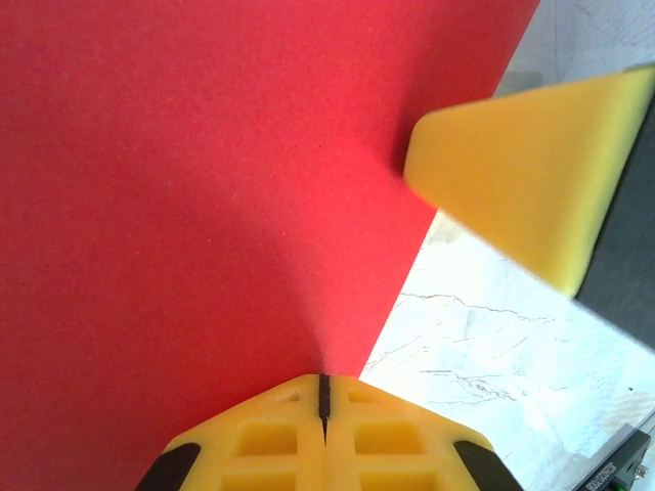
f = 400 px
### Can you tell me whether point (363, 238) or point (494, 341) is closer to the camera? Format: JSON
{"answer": "point (363, 238)"}

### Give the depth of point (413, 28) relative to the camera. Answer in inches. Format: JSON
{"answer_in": 3.1}

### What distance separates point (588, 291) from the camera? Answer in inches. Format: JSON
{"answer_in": 2.5}

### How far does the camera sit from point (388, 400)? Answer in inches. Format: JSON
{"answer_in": 3.0}

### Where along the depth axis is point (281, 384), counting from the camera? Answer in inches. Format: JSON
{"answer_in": 3.4}

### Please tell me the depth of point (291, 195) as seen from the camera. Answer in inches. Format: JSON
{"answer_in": 3.0}

